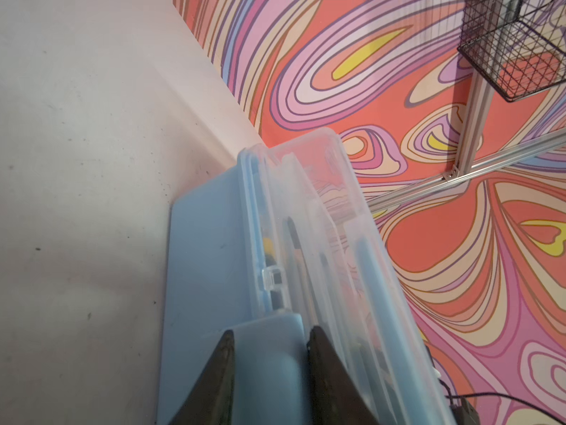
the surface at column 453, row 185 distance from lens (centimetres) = 75.6
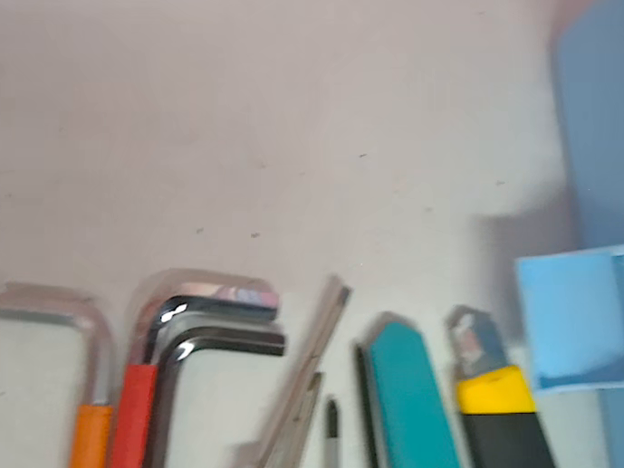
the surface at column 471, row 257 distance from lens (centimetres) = 25.3
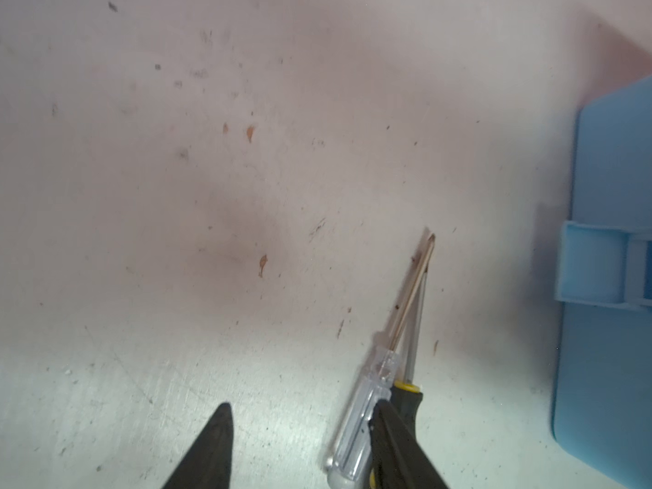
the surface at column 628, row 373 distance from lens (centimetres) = 20.2
